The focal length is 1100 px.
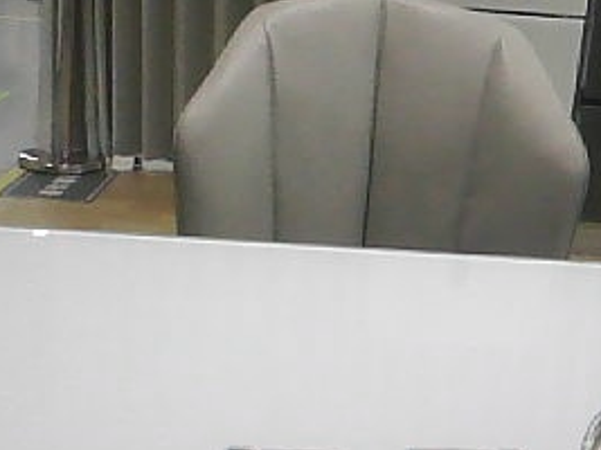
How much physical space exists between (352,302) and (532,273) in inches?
6.73

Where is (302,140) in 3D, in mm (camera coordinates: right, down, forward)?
(3, -103, 1356)

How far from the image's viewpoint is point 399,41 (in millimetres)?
1382

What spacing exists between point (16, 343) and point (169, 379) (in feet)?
0.35

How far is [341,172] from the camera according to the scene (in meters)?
1.37

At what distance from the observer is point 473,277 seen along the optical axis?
0.84 meters

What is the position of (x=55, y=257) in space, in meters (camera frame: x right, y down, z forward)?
(-0.181, 0.025, 0.831)

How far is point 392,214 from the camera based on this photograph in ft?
4.52

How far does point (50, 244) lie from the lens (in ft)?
2.82

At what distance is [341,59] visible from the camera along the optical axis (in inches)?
53.98

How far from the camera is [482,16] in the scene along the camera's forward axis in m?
1.40

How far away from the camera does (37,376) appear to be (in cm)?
63.5

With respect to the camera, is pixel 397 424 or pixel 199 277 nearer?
pixel 397 424

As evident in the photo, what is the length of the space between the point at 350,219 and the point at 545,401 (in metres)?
0.76

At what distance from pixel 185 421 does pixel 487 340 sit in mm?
227

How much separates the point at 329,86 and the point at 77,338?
73.7 cm

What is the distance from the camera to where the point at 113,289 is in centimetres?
77.7

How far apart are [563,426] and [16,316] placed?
1.152 feet

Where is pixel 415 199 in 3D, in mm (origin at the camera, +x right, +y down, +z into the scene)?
(143, -32, 1367)
